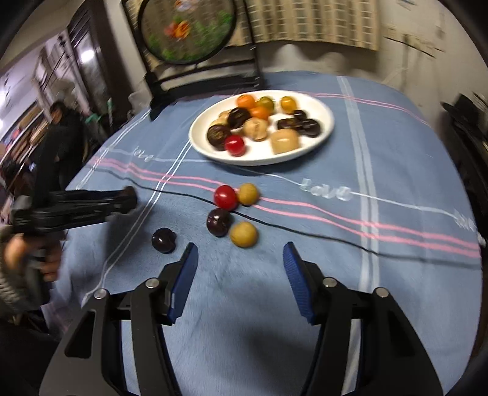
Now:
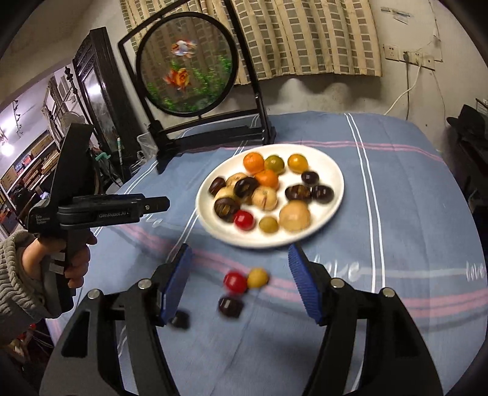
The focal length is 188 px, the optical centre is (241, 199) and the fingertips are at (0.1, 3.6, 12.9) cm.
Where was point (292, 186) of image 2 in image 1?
[282, 119]
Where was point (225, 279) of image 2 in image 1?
[215, 194]
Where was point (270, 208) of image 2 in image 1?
[261, 138]
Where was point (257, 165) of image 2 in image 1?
[249, 103]
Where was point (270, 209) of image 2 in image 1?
[261, 138]
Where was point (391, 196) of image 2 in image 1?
[378, 138]
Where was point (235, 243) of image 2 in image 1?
[227, 161]
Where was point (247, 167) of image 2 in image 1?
[240, 105]
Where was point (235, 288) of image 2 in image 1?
[224, 202]
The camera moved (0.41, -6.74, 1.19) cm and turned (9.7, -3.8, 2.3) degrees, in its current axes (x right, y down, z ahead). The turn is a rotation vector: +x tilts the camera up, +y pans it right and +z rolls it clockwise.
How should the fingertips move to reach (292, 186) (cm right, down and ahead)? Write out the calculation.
In image 1: (282, 119)
Lens distortion: too large to triangulate
Estimated depth ≈ 29.4 cm
Right of the camera = (x - centre x) × depth / focal length = (292 - 241) × 29.4 / 188 = 8.0 cm
Down from the camera = (y - centre y) × depth / focal length = (186 - 199) × 29.4 / 188 = -2.0 cm
Offset = (right, down, depth) - fingertips = (8.0, -2.0, 29.4) - (0.1, 3.6, 12.9) = (7.9, -5.6, 16.5) cm
Between the fingers? no
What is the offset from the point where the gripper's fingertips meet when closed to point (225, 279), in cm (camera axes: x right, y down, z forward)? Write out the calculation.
In image 1: (215, 194)
Lens distortion: too large to triangulate
Estimated depth ≈ 21.8 cm
Right of the camera ≈ -2.0 cm
Down from the camera ≈ 10.1 cm
Offset = (right, down, depth) - fingertips = (-2.0, 10.1, 21.8) - (0.1, 3.6, 12.9) = (-2.1, 6.5, 8.9) cm
Between the fingers? no
